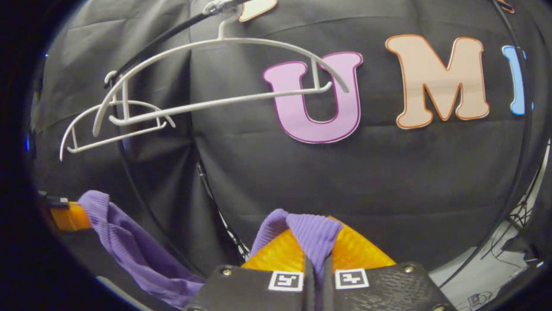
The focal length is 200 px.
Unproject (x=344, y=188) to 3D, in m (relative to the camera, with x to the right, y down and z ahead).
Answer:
(0.213, 0.123, 0.567)

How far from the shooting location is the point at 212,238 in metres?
0.790

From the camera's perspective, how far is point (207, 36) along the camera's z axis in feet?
1.821

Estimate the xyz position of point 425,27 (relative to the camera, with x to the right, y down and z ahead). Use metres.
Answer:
(0.402, -0.415, 0.291)

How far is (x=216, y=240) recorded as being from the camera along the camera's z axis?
0.795 m

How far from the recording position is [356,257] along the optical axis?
0.081 m

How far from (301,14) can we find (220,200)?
82.1 centimetres

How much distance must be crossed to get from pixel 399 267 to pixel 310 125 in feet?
1.735

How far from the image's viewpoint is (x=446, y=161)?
0.408 m

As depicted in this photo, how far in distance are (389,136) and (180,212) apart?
34.54 inches

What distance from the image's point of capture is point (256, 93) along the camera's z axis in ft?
1.993

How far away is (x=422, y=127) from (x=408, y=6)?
1.443ft

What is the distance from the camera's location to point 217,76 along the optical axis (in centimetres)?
59.1

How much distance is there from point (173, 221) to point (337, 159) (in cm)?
77.7

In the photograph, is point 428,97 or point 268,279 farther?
point 428,97

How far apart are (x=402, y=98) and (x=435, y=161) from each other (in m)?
0.246

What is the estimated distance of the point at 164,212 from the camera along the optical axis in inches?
28.52

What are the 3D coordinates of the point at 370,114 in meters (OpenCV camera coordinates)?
(0.259, -0.126, 0.470)

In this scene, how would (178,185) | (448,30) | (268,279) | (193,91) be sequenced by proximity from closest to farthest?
(268,279) < (448,30) < (193,91) < (178,185)

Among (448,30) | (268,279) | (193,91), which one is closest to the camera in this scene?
(268,279)

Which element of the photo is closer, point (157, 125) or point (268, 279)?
point (268, 279)

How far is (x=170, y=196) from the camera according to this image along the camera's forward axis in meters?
0.728
